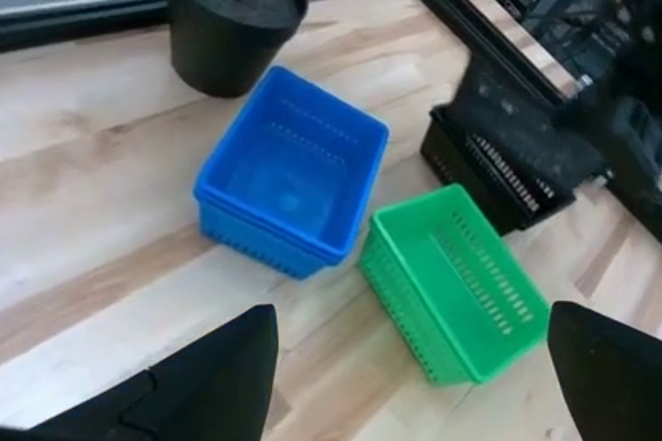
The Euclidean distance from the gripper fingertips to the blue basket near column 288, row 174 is 36.1 cm.
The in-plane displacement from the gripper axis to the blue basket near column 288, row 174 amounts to 8.0 cm left and 4.7 cm down.
